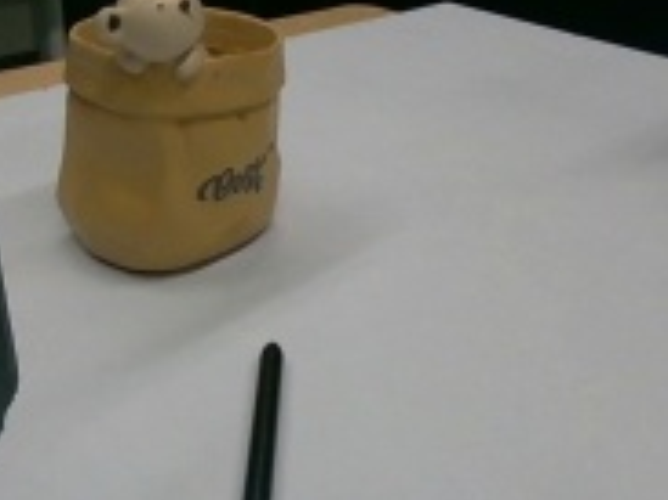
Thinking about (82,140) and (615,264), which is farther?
(615,264)

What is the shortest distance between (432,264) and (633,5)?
0.881 m

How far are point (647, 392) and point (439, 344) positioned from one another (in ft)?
0.223

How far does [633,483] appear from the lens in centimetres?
21.6

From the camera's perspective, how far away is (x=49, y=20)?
1.848 meters

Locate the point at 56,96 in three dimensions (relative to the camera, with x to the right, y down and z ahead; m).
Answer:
(-0.157, -0.087, 0.449)

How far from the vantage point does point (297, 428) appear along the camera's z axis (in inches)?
8.92

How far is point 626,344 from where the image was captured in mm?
273

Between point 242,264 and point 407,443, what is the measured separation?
110mm

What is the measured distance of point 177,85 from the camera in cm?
25.4

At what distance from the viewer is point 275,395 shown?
231mm

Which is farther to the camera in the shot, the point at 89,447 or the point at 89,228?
the point at 89,228

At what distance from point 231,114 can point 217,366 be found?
86 mm

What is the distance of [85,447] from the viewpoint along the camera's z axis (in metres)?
0.214

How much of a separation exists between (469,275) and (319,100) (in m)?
0.208

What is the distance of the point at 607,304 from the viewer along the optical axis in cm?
29.5

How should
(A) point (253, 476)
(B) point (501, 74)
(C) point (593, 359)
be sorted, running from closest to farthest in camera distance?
(A) point (253, 476) → (C) point (593, 359) → (B) point (501, 74)

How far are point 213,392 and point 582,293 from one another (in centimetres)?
14.8

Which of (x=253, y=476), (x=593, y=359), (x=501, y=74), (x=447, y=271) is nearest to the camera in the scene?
(x=253, y=476)

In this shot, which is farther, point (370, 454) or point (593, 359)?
point (593, 359)

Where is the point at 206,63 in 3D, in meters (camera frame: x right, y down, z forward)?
(-0.041, -0.060, 0.258)

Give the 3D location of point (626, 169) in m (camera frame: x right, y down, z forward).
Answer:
(0.153, -0.042, 0.415)

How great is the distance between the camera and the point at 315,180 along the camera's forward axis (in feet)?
1.237
